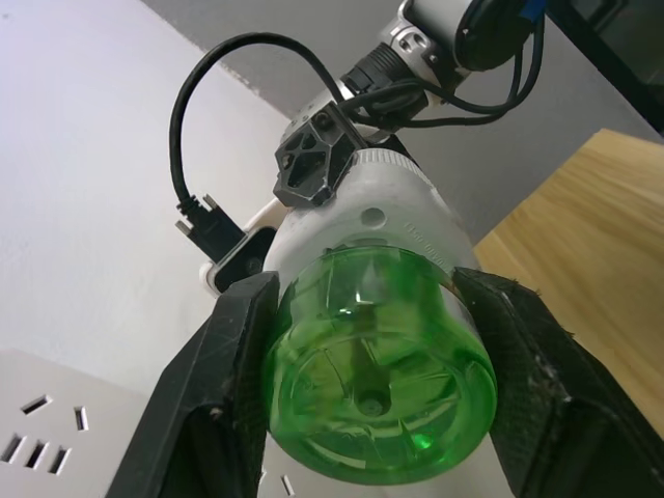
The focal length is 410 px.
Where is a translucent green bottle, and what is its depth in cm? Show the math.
Location: (379, 374)
Endpoints: (266, 365), (490, 365)
Size in pixels = 490 - 266 = 224 px
Physical size: about 3.9 cm
Distance = focal length * physical size / size in pixels = 410 * 3.9 / 224 = 7.1 cm
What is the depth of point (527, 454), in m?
0.07
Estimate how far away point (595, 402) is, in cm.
5.8
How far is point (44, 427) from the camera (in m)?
0.15
